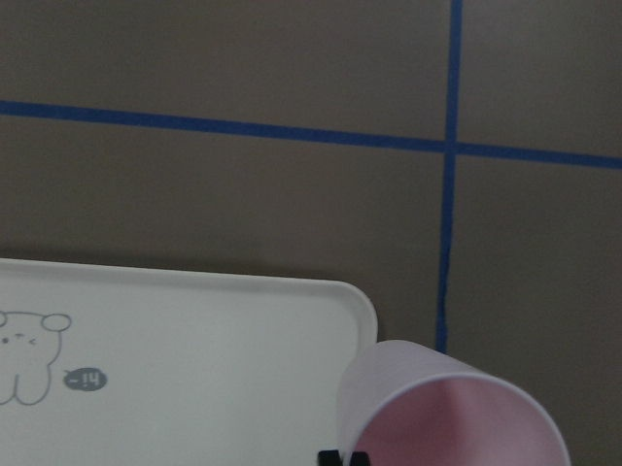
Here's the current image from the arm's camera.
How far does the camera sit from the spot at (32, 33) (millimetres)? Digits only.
325
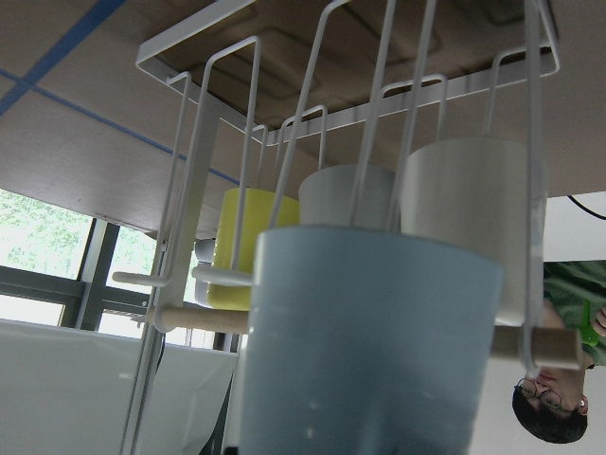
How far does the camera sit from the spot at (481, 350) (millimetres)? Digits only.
112
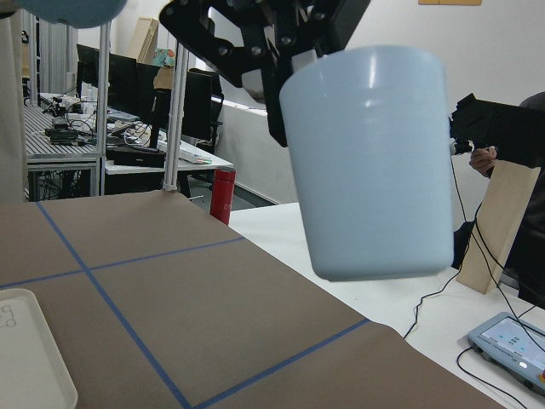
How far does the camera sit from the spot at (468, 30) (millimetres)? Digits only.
2352
